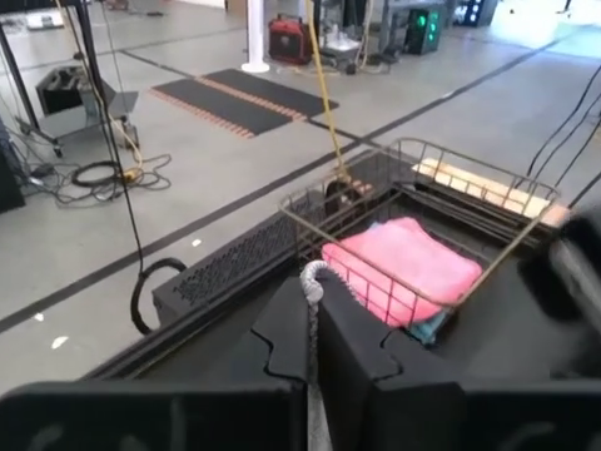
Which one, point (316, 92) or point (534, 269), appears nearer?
point (534, 269)

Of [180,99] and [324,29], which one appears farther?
[324,29]

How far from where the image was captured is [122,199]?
2158 millimetres

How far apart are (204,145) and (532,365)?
99.30 inches

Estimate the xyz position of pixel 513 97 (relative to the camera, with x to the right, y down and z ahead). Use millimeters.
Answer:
(1840, -1111, 3630)

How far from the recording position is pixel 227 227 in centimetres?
198.3

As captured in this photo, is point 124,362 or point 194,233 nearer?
point 124,362

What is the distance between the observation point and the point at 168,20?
5.530 metres

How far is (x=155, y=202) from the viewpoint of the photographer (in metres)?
2.145

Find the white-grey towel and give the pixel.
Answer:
[309,278]

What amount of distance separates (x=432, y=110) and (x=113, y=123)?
2.443m

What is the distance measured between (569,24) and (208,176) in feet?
18.466

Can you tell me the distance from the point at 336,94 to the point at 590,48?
326.7 centimetres

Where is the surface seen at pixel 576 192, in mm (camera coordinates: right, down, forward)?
(1553, -187, 2383)

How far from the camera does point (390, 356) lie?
6.5 cm

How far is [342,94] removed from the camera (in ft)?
11.733

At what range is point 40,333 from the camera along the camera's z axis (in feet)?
4.655

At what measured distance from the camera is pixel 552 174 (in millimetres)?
2551
